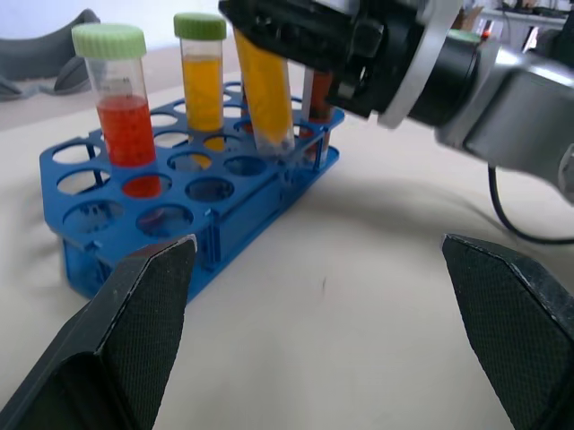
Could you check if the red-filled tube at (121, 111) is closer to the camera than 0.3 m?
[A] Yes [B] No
A
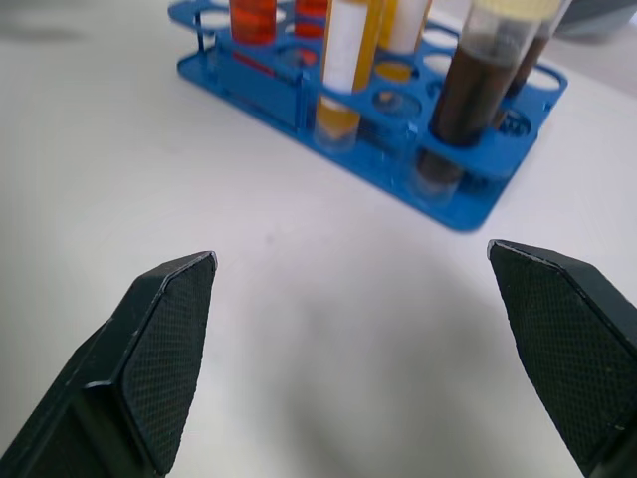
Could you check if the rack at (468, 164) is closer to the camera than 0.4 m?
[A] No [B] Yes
B
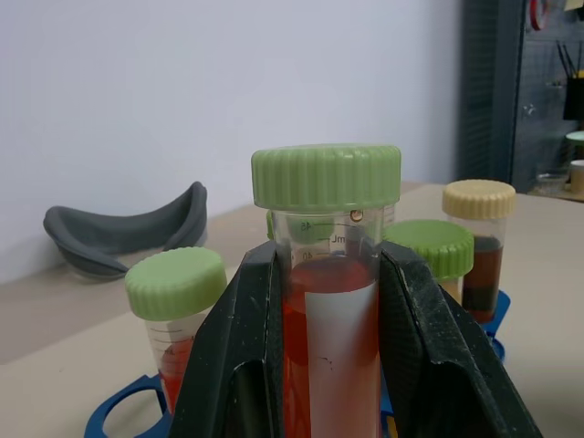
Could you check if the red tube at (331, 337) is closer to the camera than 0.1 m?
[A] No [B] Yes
B
